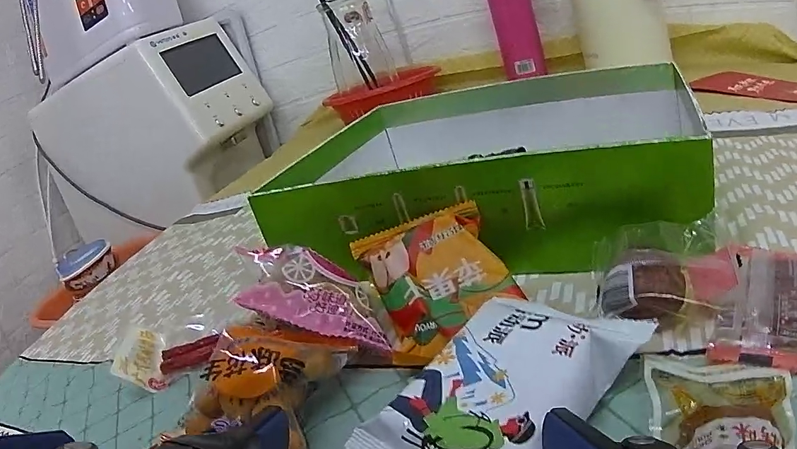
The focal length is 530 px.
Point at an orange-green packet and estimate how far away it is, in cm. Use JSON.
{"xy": [432, 272], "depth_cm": 26.8}
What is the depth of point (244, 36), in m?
0.884
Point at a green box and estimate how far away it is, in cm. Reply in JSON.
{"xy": [565, 157], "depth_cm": 24.1}
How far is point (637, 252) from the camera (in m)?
0.217
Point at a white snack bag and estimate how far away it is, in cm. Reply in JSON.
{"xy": [456, 441], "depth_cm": 17.2}
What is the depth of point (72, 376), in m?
0.342
